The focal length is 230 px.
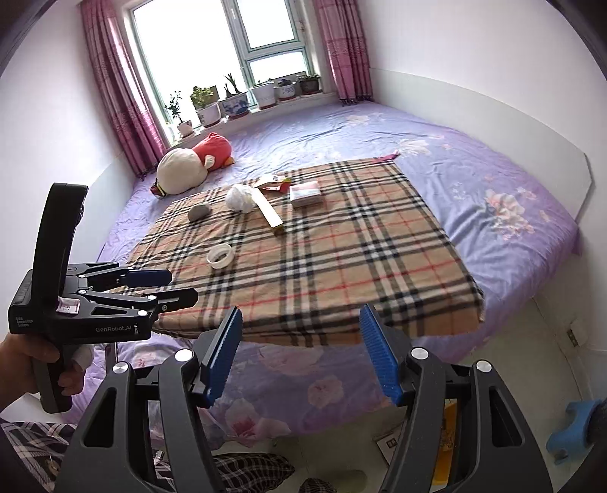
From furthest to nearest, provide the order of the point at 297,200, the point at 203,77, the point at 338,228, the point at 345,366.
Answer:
the point at 203,77 → the point at 345,366 → the point at 297,200 → the point at 338,228

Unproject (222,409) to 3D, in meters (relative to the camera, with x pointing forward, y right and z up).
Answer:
(0.385, -0.170, -0.334)

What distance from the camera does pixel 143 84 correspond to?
1135 mm

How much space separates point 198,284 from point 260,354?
0.825ft

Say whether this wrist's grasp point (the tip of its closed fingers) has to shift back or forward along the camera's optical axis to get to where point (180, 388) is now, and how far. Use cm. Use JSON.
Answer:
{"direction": "back", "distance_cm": 7.2}

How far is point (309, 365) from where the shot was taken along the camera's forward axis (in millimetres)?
422

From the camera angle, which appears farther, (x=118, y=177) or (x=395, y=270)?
(x=118, y=177)

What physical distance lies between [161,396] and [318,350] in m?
0.43

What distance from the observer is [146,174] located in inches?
58.95

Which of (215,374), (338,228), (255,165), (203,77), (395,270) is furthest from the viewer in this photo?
(203,77)

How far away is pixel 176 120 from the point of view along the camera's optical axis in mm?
1530

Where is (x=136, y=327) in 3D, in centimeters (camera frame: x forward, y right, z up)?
(11.8, -10.9, -5.1)

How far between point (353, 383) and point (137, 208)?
150.7 cm

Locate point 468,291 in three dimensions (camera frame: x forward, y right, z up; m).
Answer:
(0.196, 0.172, -0.043)

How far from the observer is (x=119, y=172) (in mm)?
1251

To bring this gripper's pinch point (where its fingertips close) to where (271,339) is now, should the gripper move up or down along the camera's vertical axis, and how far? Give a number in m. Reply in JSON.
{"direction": "down", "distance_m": 0.060}

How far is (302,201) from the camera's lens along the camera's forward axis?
1.218 feet

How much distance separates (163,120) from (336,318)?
2.09 metres

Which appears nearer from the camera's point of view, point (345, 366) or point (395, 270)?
point (395, 270)

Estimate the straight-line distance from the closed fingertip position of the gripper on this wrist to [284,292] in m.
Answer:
0.13

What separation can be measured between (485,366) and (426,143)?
1.25 metres

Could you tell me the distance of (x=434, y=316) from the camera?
0.20m

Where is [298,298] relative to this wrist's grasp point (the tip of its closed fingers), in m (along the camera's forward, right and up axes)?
(0.114, -0.006, -0.015)

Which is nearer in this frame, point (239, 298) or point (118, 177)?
point (239, 298)

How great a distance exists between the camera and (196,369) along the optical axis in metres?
0.07

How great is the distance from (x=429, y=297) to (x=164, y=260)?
15.67 inches

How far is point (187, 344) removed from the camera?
0.52 meters
